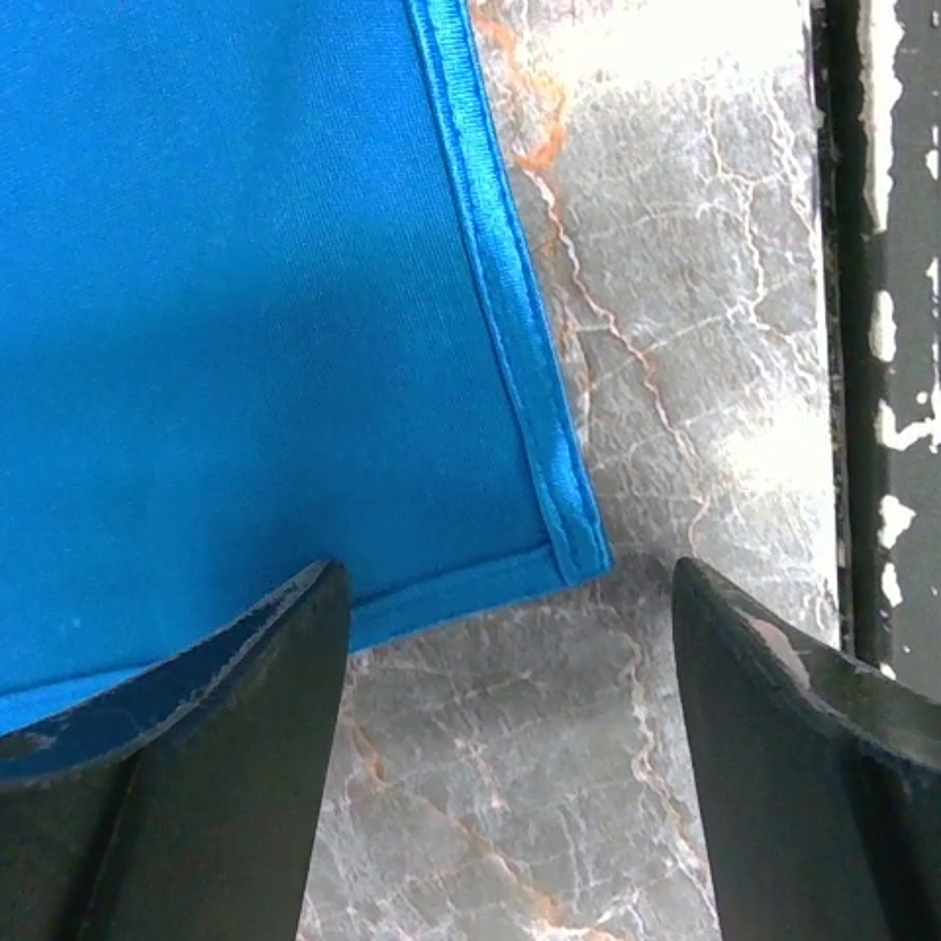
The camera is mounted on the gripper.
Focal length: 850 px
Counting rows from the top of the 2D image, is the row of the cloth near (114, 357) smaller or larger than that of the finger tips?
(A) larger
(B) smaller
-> B
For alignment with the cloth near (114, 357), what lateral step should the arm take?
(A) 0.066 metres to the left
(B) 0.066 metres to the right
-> A
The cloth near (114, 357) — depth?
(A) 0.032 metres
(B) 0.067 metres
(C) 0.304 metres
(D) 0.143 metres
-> D
